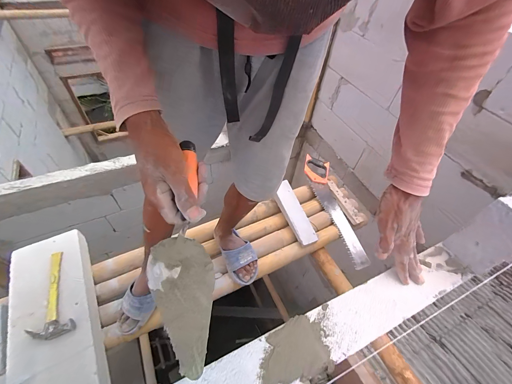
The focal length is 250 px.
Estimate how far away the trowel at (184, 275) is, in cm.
32.7
